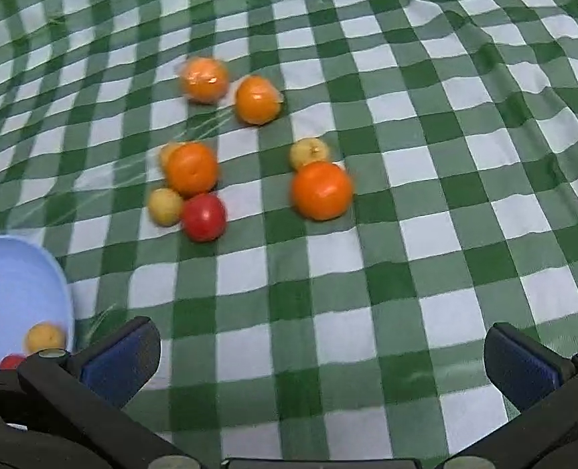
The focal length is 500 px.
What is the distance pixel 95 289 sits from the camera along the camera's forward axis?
0.33 meters

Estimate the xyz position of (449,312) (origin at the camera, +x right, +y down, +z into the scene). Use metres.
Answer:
(0.087, 0.043, 0.262)

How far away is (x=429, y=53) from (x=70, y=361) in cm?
37.2

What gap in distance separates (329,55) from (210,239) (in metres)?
0.19

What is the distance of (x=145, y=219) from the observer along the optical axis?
357 millimetres

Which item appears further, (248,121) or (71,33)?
(71,33)

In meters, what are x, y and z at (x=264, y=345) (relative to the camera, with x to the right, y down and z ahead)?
(-0.014, 0.062, 0.275)

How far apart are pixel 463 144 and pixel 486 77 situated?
0.07 meters

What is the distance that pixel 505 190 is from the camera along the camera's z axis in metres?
0.30

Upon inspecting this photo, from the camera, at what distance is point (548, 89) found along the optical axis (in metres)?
0.33

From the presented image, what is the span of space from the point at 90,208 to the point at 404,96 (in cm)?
25.7

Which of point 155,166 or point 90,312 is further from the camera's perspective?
point 155,166

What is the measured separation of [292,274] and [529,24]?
11.93 inches

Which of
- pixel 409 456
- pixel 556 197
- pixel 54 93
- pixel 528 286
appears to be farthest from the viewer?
pixel 54 93

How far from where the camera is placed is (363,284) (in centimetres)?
28.4

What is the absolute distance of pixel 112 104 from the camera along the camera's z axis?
0.44 metres

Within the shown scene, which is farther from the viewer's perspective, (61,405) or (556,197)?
(556,197)

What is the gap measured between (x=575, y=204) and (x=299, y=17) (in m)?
0.31

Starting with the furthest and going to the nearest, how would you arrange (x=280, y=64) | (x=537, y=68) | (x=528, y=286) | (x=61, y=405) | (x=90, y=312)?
(x=280, y=64), (x=537, y=68), (x=90, y=312), (x=528, y=286), (x=61, y=405)

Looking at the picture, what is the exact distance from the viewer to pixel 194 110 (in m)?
0.41

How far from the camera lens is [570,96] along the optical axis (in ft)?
1.07

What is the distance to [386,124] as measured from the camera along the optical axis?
351 mm

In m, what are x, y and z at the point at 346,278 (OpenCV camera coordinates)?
(0.033, 0.026, 0.289)
